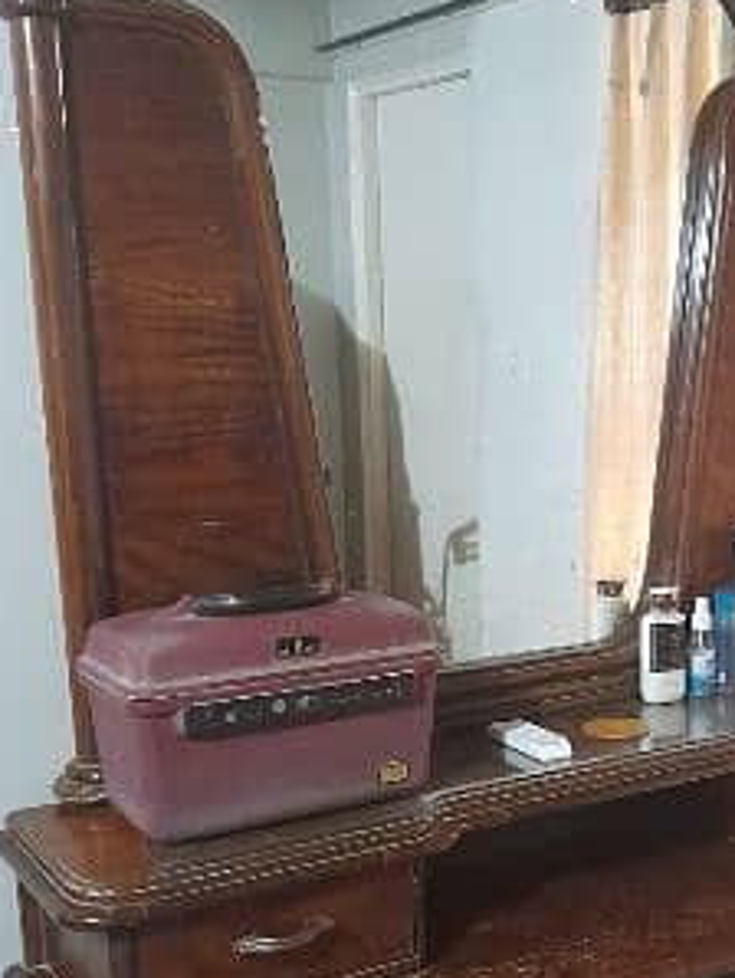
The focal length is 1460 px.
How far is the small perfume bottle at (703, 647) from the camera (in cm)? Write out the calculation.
Opposite edges: (701, 595), (701, 699)
True size ≈ 12.9 cm
Apparent size = 699 − 595 = 104 px
Depth = focal length × true size ÷ apparent size = 1460 × 12.9 ÷ 104 = 181.1 cm
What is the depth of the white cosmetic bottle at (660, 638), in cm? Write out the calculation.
Opposite edges: (663, 585), (662, 706)
True size ≈ 14.8 cm
Apparent size = √((663 − 662)² + (706 − 585)²) = 121 px
Depth = focal length × true size ÷ apparent size = 1460 × 14.8 ÷ 121 = 178.6 cm
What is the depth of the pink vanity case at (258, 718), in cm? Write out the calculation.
Opposite edges: (95, 743), (439, 665)
True size ≈ 32.5 cm
Apparent size = √((439 − 95)² + (743 − 665)²) = 353 px
Depth = focal length × true size ÷ apparent size = 1460 × 32.5 ÷ 353 = 134.4 cm
